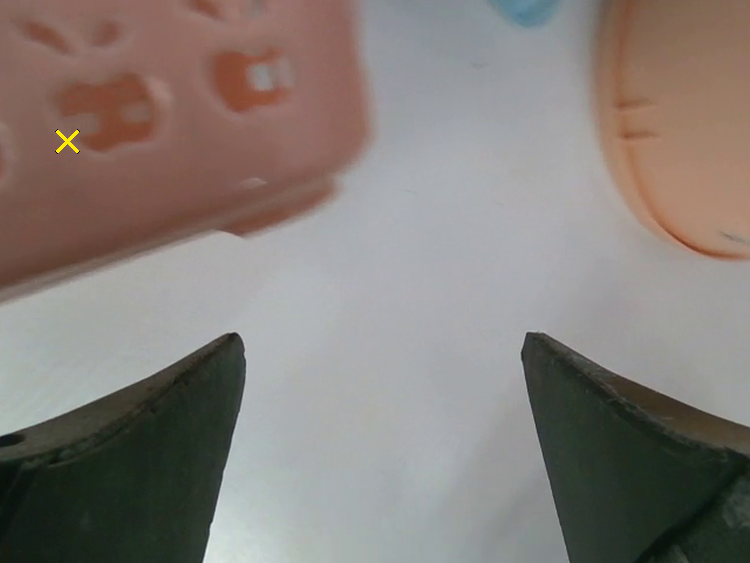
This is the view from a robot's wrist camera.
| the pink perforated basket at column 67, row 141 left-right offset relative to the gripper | 13 centimeters left. |
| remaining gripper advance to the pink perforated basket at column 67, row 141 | 10 centimeters. |
